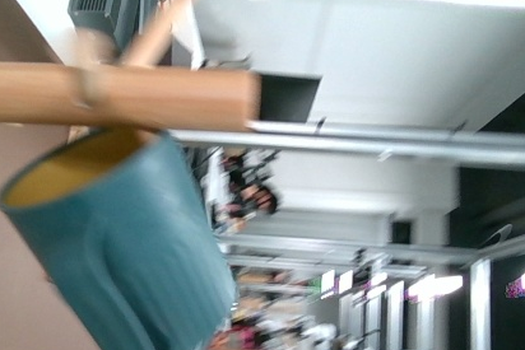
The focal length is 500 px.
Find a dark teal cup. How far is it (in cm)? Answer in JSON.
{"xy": [106, 210], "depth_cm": 17.0}
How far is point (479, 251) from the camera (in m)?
1.920
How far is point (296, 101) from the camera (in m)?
1.299
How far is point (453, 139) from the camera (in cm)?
81.2
